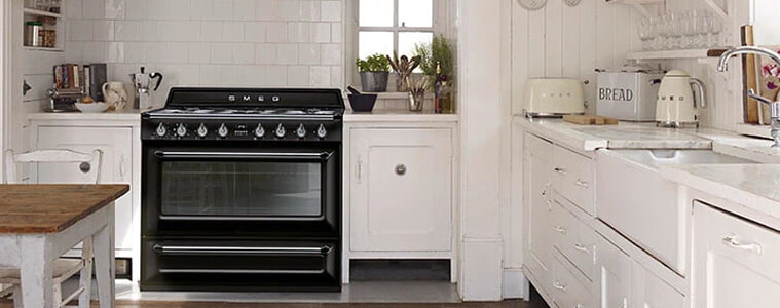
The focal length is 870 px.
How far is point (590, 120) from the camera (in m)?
3.725
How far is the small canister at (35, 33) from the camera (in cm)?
469.1
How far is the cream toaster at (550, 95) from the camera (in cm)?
414.5
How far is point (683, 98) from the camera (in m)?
3.453
